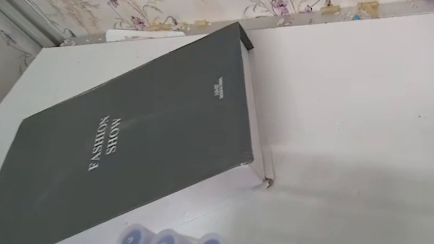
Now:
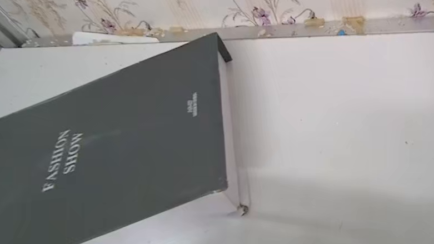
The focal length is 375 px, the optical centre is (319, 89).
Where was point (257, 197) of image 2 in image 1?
[280, 171]
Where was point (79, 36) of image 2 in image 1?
[111, 34]
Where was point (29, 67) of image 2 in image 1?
[68, 63]
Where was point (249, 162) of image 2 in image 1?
[272, 140]
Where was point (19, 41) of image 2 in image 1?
[58, 41]
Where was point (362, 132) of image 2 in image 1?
[377, 108]
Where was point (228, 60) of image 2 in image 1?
[249, 48]
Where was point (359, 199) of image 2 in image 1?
[375, 169]
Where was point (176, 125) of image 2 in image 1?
[205, 107]
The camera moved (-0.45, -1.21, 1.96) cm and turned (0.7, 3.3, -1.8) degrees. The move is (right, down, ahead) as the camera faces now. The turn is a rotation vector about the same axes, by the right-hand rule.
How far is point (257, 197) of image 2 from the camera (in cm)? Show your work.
Match in image 1: (280, 171)
Lens distortion: small, but non-square pixels can throw off triangulation
Estimated depth ~ 29.9 cm
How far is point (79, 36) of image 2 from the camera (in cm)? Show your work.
Match in image 1: (111, 34)
Lens distortion: small, but non-square pixels can throw off triangulation
Estimated depth ~ 53.3 cm
